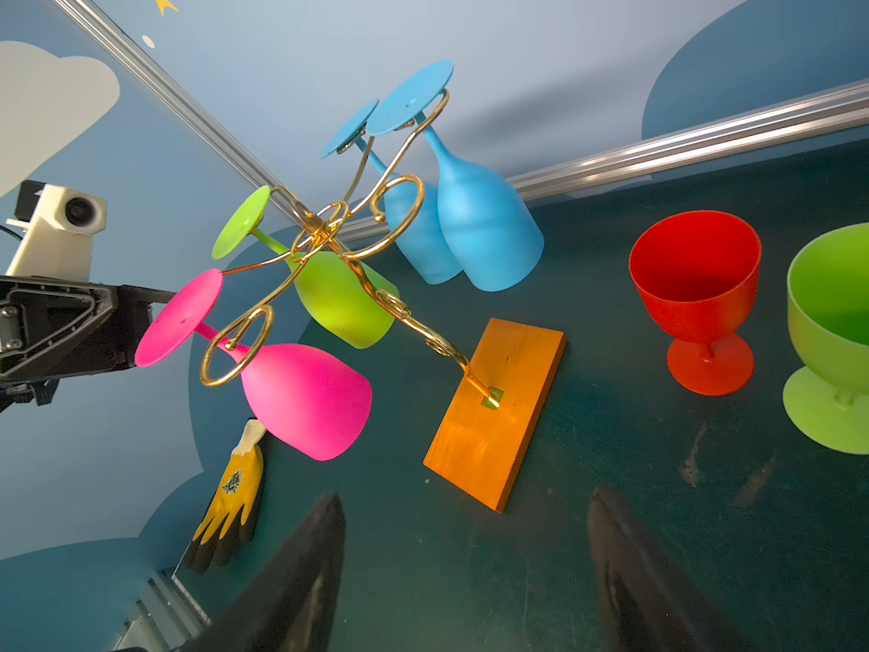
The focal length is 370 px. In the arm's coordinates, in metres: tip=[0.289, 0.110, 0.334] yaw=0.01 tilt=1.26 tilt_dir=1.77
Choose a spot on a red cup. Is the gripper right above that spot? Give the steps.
Red cup: pixel (696, 254)
Spot straight below the gripper: (660, 620)
Error right in the picture ≈ 0.125 m
Error up in the picture ≈ 0.219 m
Picture right, in the arm's axes = (cos(yaw), sin(yaw)) = (cos(0.01), sin(0.01)) = (1.000, 0.010)
Picture up, in the arm's axes = (-sin(yaw), cos(yaw)) = (-0.010, 1.000)
Move = error right * picture right + error up * picture up = 0.125 * (1.000, 0.010) + 0.219 * (-0.010, 1.000) = (0.123, 0.220) m
New position = tip + move = (0.289, 0.110) + (0.123, 0.220) = (0.412, 0.330) m
Length of the move = sqrt(0.123^2 + 0.220^2) = 0.252 m
Lined up (within 0.02 m)? 0.252 >= 0.02, so no
